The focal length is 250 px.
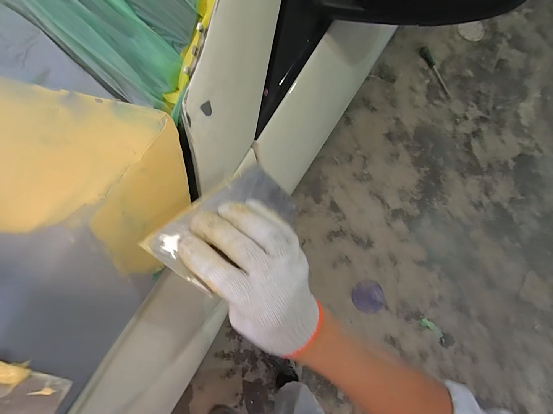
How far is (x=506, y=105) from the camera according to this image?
1306mm

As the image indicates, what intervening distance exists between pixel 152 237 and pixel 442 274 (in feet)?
4.332

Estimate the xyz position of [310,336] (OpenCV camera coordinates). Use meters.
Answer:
(0.034, 0.128, 0.248)

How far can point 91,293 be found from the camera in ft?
0.770

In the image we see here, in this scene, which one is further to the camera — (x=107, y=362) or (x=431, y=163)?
(x=431, y=163)

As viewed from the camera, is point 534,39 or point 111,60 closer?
point 111,60

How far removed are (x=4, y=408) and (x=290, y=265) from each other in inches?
8.00

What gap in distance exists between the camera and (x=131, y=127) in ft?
0.774

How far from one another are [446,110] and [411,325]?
3.539ft

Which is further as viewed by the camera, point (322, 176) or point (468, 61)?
point (468, 61)

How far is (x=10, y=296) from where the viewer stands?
0.209 meters

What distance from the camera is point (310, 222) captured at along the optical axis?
3.752 ft

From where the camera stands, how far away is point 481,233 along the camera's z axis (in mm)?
1207

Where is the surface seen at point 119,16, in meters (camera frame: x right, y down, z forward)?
(-0.151, -0.184, 0.242)

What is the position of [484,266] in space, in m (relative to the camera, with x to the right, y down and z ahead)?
(0.990, 0.282, 1.196)

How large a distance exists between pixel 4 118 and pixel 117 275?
0.166 m

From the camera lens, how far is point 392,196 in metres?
1.206

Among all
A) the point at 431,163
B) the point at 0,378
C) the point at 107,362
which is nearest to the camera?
the point at 0,378

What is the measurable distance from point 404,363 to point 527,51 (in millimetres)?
1842

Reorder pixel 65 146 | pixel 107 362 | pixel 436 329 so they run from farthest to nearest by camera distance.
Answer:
pixel 436 329
pixel 107 362
pixel 65 146

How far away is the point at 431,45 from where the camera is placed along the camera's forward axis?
1.374m

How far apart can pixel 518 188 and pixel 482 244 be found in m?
0.340

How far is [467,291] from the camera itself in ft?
3.782
